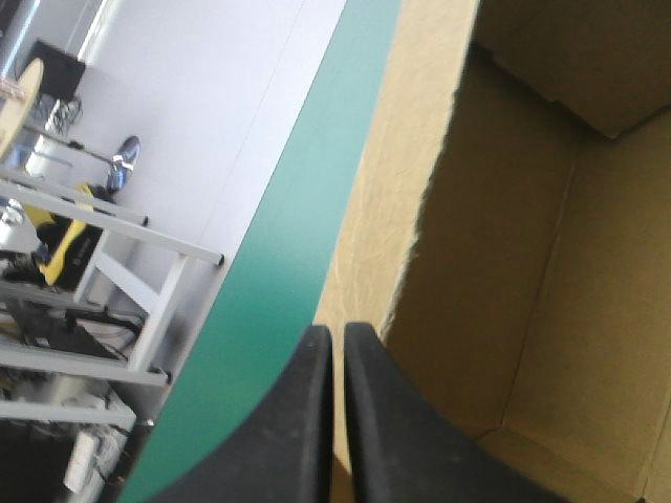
what is distance of point 252,430 to the camera
Use m.

0.08 metres

Depth of point 198,200 from the viewer (m)?

2.59 metres

is point 39,52 further away than 9.8 metres from cam

no

What depth would a depth sensor at the camera report for point 294,416 (m)?

0.08 metres

How far away does point 226,100 sit from the point where this was shot (m)?

2.72 metres

